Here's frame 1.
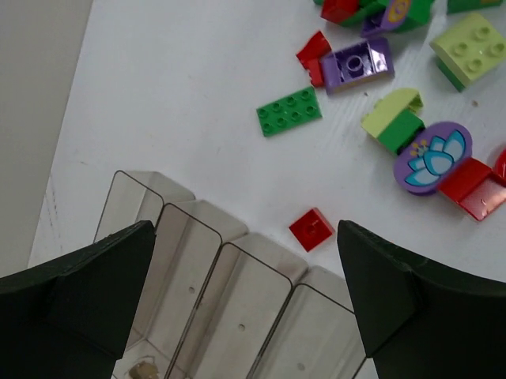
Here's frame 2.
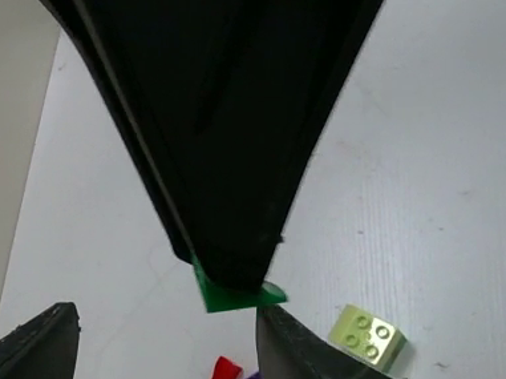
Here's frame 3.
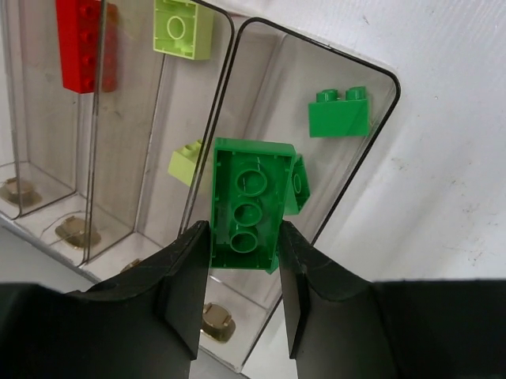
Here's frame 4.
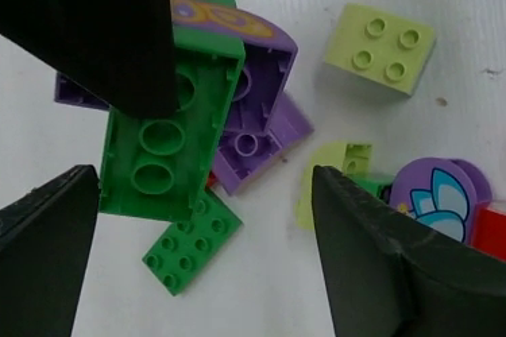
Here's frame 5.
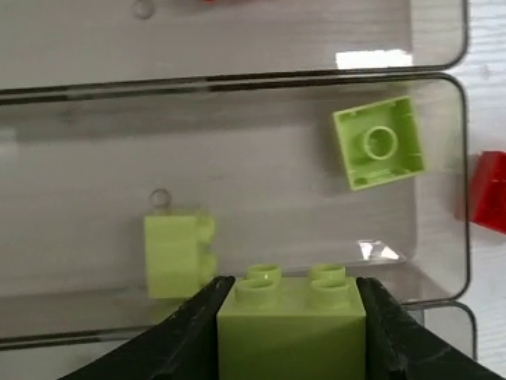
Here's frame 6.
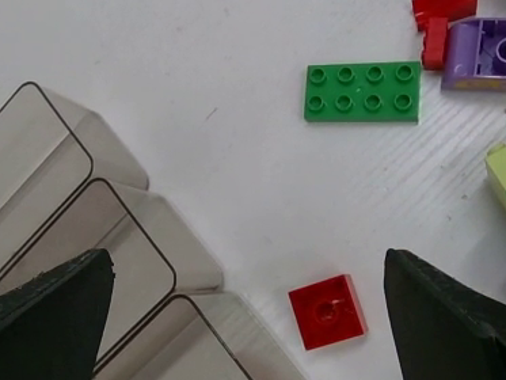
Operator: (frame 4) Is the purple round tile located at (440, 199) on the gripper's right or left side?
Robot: Right.
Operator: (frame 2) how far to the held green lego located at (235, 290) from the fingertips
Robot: ~3.8 cm.
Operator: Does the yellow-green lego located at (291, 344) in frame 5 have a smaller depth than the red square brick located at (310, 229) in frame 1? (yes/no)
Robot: Yes.
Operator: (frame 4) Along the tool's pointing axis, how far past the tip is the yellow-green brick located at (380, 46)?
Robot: ~9.9 cm.
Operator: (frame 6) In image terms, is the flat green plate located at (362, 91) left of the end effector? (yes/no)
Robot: No.
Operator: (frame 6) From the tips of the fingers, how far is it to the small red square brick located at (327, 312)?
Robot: ~13.7 cm.
